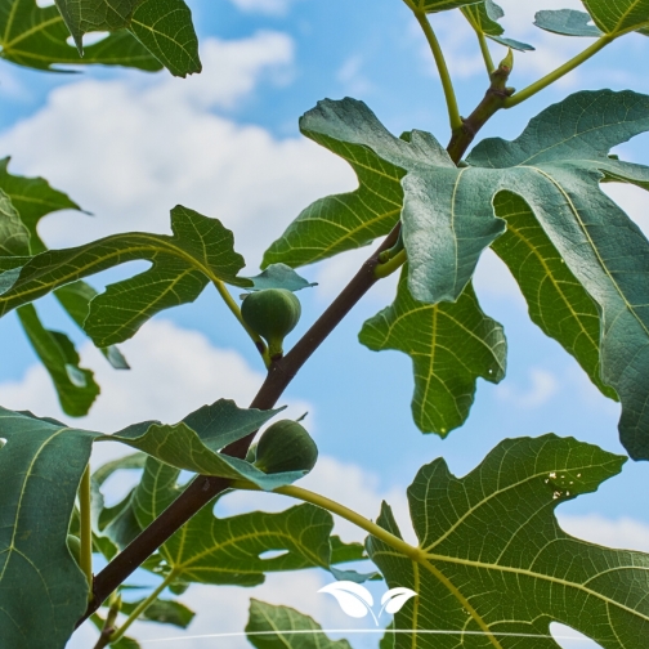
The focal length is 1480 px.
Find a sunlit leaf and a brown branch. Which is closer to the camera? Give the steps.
Sunlit leaf: pixel (441, 353), depth ≈ 95.9 cm
Brown branch: pixel (278, 379), depth ≈ 77.2 cm
Depths: 77.2 < 95.9
Answer: brown branch
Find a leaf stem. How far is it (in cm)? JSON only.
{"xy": [340, 513], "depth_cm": 76.4}
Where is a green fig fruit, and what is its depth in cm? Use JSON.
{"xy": [272, 316], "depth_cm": 77.6}
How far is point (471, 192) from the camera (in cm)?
68.9
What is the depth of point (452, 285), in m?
0.613
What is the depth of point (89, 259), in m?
0.774
